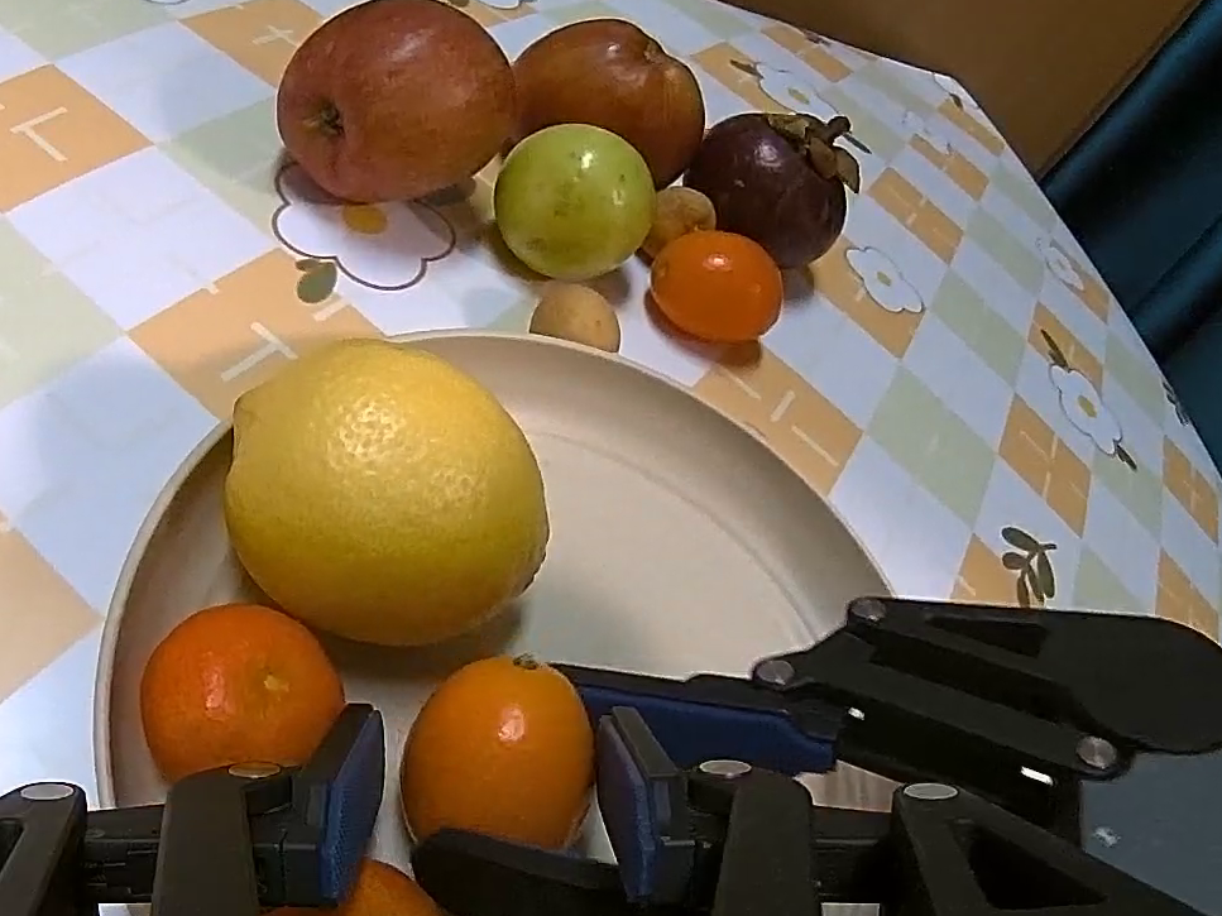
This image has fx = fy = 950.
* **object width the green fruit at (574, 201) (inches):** 1.8
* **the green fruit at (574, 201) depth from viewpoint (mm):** 254
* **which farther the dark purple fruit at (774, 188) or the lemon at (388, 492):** dark purple fruit
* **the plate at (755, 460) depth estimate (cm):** 23.6
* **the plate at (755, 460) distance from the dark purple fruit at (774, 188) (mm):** 109
